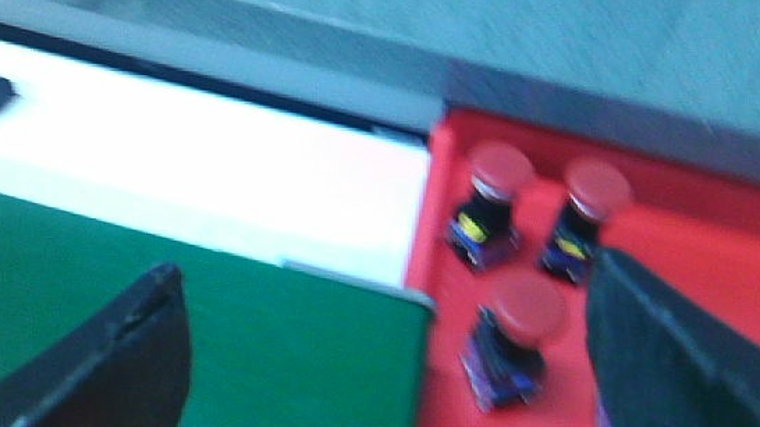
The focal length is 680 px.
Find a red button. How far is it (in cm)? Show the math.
Location: (526, 298)
Edge pixels: (499, 272), (550, 333)
Span in pixels = √((550 − 499)² + (333 − 272)²) = 80 px
Actual span ≈ 3.7 cm
Distance = focal length × actual span / span in pixels = 680 × 3.7 / 80 = 31.4 cm
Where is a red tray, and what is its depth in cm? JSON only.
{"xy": [742, 248], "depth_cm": 48.8}
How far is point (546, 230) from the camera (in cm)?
47.1
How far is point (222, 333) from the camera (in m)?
0.305
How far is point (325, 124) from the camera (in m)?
0.516
